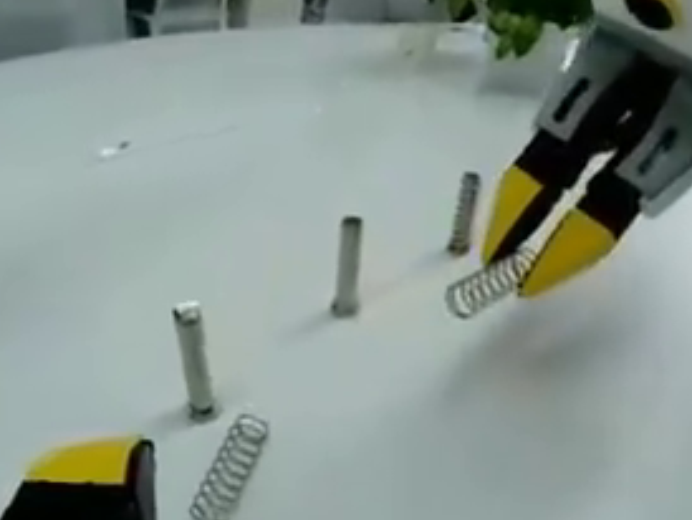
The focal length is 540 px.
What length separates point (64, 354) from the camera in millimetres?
253

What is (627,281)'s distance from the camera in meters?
0.340

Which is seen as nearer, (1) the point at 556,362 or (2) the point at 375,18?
(1) the point at 556,362

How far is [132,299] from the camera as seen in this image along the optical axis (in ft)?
0.978

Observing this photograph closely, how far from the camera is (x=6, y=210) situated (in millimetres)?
370

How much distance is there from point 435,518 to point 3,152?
51.9 cm

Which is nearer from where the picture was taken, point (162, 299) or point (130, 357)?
point (130, 357)

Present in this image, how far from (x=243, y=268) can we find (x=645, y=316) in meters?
0.259

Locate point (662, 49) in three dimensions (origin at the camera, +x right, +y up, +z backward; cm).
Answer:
(13.3, 9.0, -18.6)

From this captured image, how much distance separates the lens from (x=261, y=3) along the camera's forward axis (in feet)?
9.449

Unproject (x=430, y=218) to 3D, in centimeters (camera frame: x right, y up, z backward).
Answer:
(6.5, 3.2, -41.0)

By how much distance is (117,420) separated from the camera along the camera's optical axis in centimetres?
22.2

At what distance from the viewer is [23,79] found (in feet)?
2.372

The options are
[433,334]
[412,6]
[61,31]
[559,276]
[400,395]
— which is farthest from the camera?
[412,6]

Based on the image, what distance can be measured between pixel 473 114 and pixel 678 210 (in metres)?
0.314

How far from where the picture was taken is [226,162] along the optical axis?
18.65 inches

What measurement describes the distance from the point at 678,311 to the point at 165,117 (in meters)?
0.547

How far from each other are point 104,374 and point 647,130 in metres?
0.283

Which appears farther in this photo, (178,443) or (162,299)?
(162,299)

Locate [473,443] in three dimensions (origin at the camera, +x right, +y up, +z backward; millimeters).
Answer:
(54, -83, -224)

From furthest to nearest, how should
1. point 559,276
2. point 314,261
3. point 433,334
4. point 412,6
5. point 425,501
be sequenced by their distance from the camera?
point 412,6
point 314,261
point 433,334
point 559,276
point 425,501

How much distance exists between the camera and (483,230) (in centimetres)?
39.6

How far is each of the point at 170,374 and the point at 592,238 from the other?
0.206 meters
